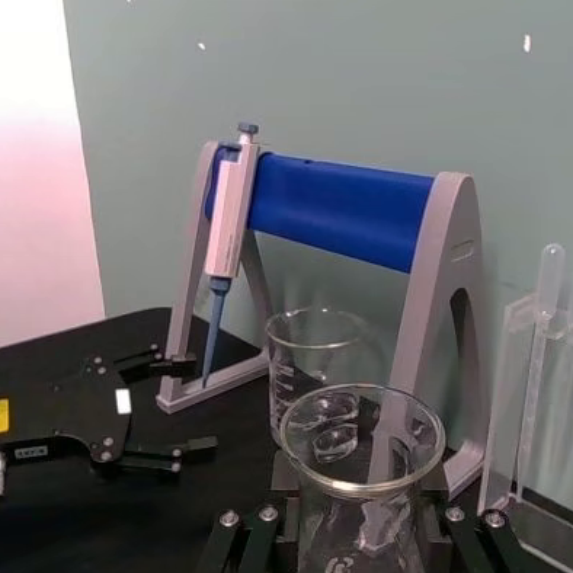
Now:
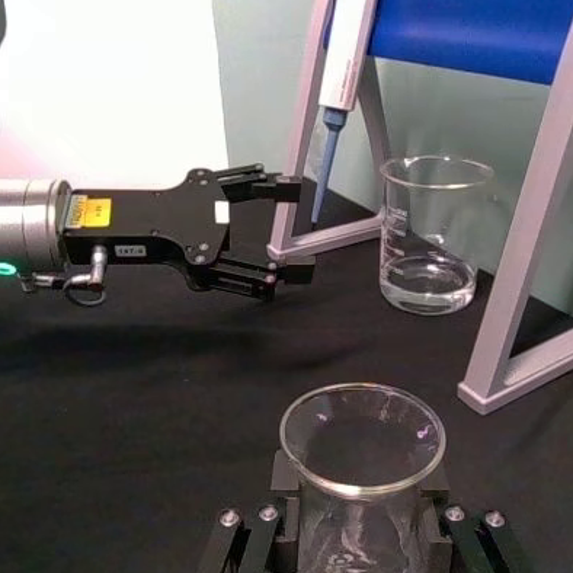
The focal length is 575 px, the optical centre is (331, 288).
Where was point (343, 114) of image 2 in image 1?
[228, 280]
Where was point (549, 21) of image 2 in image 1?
[402, 221]
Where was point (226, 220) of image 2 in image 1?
[127, 409]
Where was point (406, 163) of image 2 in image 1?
[287, 316]
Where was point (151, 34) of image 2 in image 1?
[20, 173]
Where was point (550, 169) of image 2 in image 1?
[415, 345]
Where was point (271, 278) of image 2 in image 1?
[176, 466]
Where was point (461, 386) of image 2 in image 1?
hidden
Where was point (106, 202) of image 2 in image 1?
[3, 404]
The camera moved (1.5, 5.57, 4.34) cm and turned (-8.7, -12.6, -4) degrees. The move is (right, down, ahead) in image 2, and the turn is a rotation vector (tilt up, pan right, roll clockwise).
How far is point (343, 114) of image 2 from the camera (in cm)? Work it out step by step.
Match in image 1: (228, 280)
Lens distortion: small
With the camera's turn undone = (228, 280) rotated by (8.7, 12.6, 4) degrees = (359, 190)
Shift in y = 190 - 114 = 76 px
Pixels from centre = 190 - 288 = -98 px
Depth = (focal length * move down - pixels from centre * move ahead) / shift = (575 * 5.57 - (-98) * 4.34) / 76 = (3202.75 - (-425.32)) / 76 = 3628.07 / 76 = 47.7 cm
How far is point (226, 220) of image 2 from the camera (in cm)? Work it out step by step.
Match in image 1: (127, 409)
Lens distortion: small
With the camera's turn undone = (127, 409) rotated by (8.7, 12.6, 4) degrees = (259, 307)
Shift in y = 307 - 220 = 87 px
Pixels from centre = 307 - 288 = 19 px
Depth = (focal length * move down - pixels from centre * move ahead) / shift = (575 * 5.57 - 19 * 4.34) / 87 = (3202.75 - 82.46) / 87 = 3120.29 / 87 = 35.9 cm
